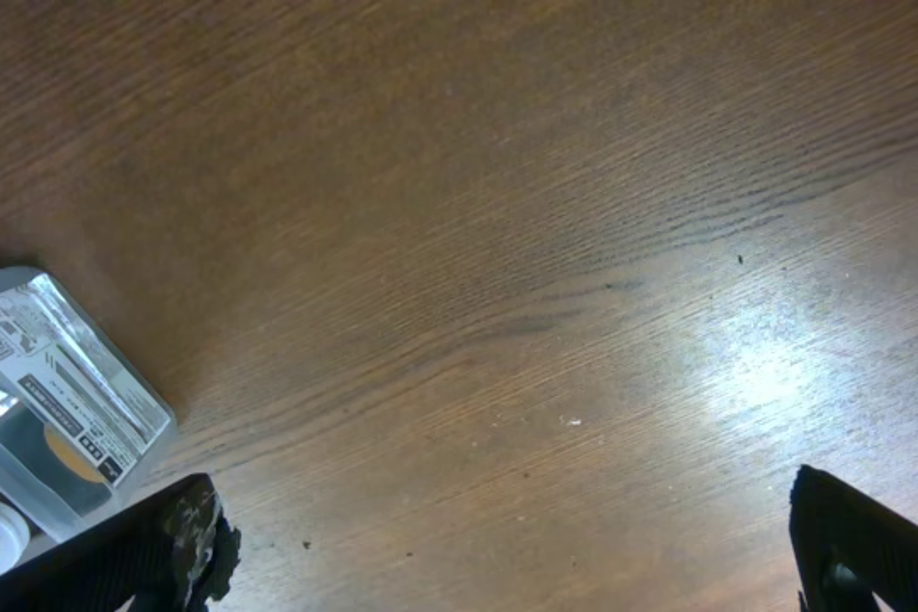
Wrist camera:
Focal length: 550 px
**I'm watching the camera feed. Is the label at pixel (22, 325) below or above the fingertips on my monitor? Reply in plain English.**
The label at pixel (22, 325) appears above the fingertips in the photo.

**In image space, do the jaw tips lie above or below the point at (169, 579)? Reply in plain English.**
In the image, the jaw tips are above the point at (169, 579).

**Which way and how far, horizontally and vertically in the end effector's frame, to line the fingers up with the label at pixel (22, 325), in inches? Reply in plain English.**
Move the gripper 7.7 inches left and 1.3 inches down.

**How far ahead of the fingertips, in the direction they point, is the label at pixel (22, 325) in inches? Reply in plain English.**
5.2 inches in the pointing direction.

